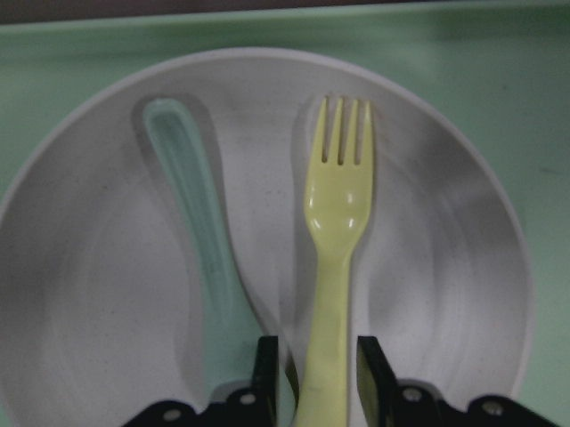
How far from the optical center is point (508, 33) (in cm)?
15.5

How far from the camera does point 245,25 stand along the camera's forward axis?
0.151m

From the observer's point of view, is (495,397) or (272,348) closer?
(495,397)

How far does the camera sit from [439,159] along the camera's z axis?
0.146 m

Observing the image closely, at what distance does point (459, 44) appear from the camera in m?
0.156

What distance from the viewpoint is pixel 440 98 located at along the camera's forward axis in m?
0.159

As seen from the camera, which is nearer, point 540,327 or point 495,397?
point 495,397

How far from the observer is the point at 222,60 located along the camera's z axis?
5.15 inches

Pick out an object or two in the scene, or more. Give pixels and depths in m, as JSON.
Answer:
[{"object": "fork", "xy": [338, 213], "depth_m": 0.156}, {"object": "mint-green tray", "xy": [500, 81], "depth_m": 0.159}, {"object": "grey-green spoon", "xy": [200, 241], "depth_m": 0.162}, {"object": "plate", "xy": [445, 302], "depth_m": 0.170}]

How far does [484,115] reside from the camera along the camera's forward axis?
16.1 centimetres

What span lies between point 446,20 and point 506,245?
86 millimetres

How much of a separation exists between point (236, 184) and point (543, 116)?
12.4cm

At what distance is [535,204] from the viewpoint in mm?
170

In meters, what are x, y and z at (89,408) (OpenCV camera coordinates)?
(-0.082, 0.081, 0.171)

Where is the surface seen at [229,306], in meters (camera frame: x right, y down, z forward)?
(-0.023, 0.037, 0.166)

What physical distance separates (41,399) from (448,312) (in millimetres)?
165

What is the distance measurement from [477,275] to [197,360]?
0.119 meters

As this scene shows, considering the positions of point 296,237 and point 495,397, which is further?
point 296,237
